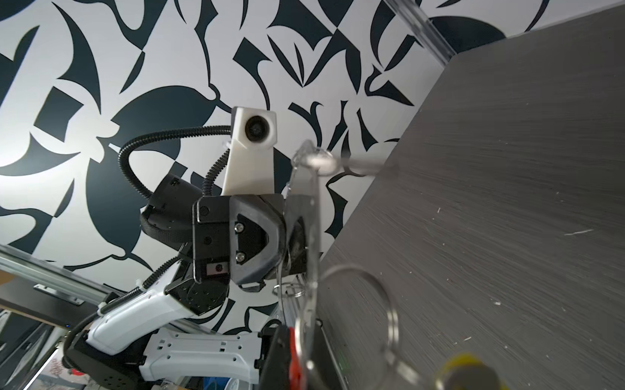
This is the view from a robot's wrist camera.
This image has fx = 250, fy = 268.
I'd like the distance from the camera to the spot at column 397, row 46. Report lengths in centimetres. 71.0 cm
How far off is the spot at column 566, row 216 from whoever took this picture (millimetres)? 326 mm
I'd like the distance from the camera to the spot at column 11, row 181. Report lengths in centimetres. 53.1 cm
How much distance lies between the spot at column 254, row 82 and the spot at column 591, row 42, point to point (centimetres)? 61.7 cm
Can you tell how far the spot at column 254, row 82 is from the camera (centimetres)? 62.8 cm
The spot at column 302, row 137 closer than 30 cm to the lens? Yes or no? no
